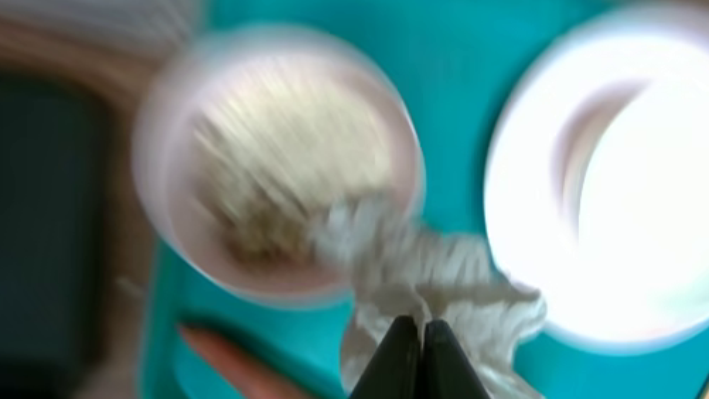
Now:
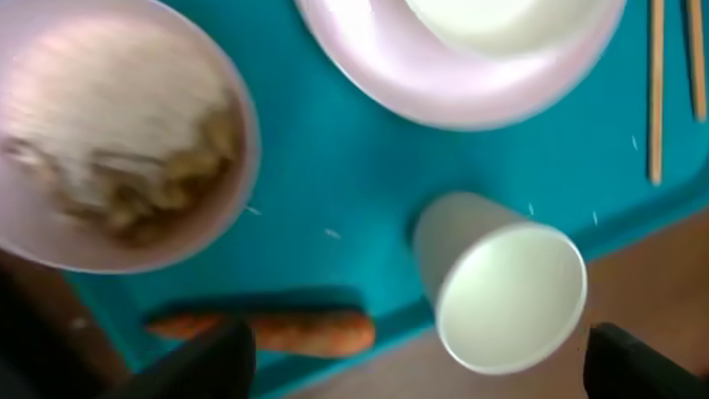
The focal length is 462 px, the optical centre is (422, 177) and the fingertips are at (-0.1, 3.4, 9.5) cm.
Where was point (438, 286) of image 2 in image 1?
out of view
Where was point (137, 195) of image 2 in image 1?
[270, 227]
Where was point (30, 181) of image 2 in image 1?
[194, 159]
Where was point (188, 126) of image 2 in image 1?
[343, 193]
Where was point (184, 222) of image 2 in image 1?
[287, 273]
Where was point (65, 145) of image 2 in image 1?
[243, 150]
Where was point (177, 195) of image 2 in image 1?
[296, 244]
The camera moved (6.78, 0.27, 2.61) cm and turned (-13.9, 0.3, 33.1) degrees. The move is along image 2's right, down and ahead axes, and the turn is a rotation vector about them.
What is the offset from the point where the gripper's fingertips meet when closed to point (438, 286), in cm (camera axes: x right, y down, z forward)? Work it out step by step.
Same point in image 1: out of view, so can't triangulate
Depth by eye ≈ 21.2 cm
Right of the camera = (x - centre x) · depth / focal length = (438 - 422) · 21.2 / 462 = 0.7 cm
Down from the camera = (y - centre y) · depth / focal length = (286 - 177) · 21.2 / 462 = 5.0 cm
From the fingertips = (right, down, depth) - fingertips = (0.7, 5.0, 21.2) - (-0.1, 3.4, 9.5) = (0.8, 1.6, 11.7) cm
Between the fingers? no
